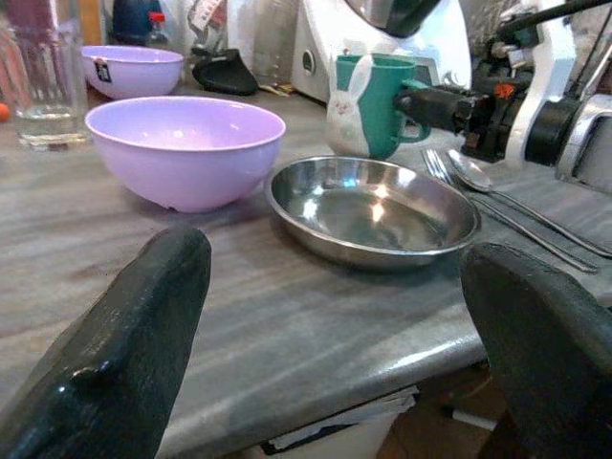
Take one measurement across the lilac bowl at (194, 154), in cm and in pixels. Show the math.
Physical size ≈ 11.6 cm
Opposite edges: (100, 154), (276, 154)
Size in the image = 276 − 100 = 176 px
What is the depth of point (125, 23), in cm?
60.2
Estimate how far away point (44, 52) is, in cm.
33.7
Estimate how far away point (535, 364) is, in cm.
7.2
